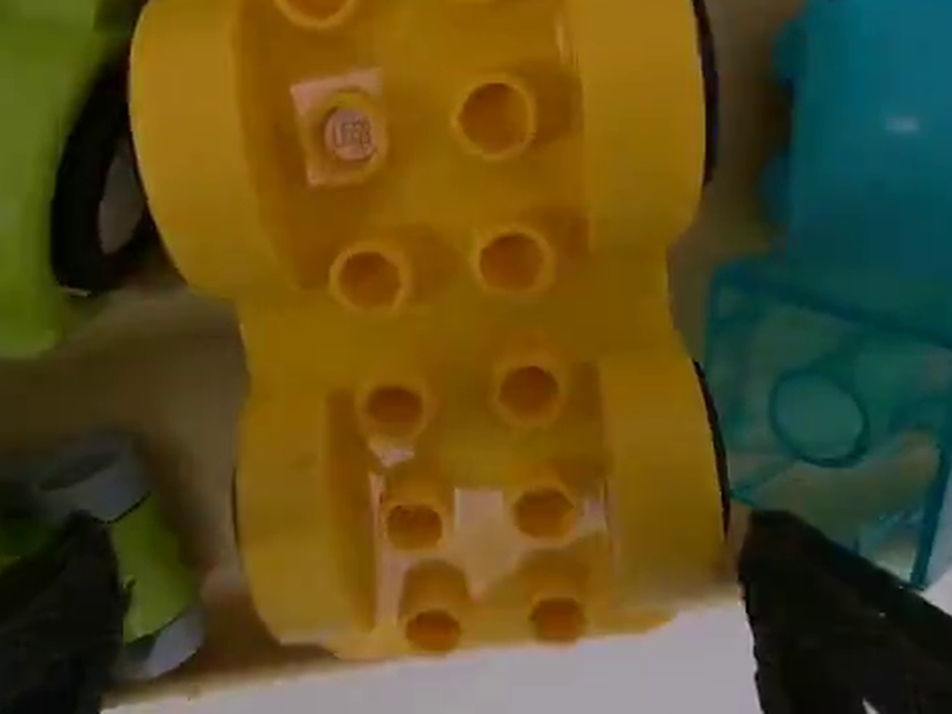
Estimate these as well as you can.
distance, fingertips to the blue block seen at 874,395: 2 in
